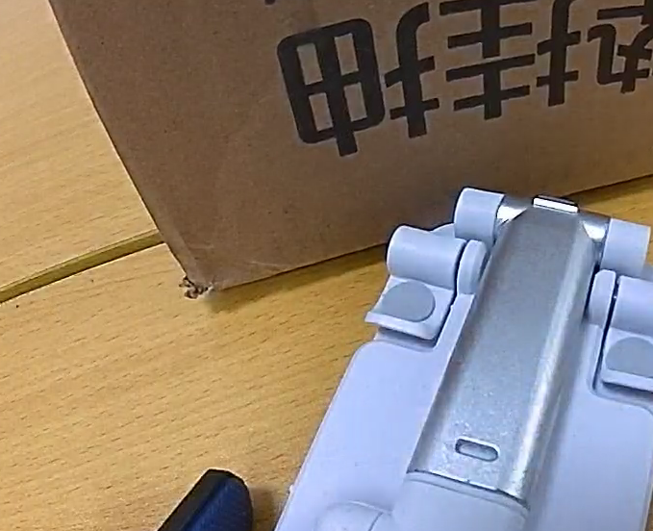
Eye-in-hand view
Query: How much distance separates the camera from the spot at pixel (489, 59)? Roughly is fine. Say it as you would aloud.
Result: Eleven centimetres.
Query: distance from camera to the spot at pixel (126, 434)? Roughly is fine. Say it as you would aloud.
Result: Fourteen centimetres.
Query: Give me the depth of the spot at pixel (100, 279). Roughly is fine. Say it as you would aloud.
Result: Eighteen centimetres.
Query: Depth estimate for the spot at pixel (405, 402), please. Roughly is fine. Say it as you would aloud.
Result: Eleven centimetres.
